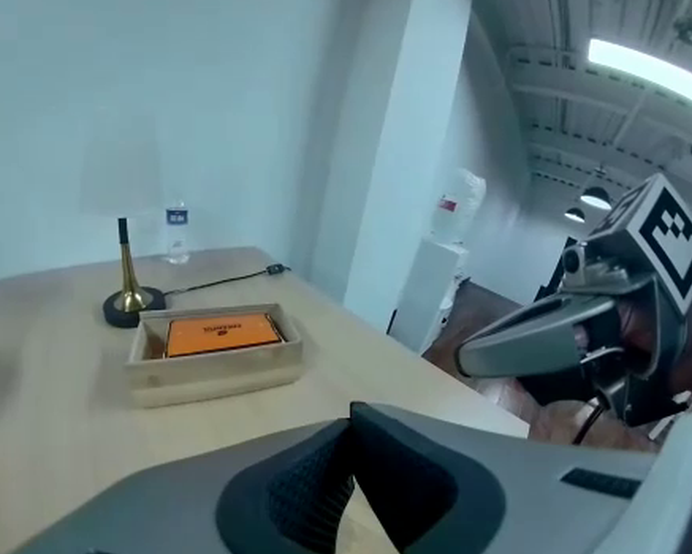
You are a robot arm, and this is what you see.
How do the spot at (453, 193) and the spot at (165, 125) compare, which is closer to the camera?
The spot at (165, 125)

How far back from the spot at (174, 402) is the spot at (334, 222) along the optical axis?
80.9 cm

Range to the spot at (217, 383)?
27.4 cm

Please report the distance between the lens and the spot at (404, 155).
98.9 cm

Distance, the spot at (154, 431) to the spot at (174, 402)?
4.6 cm

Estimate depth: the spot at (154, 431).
21.0 cm

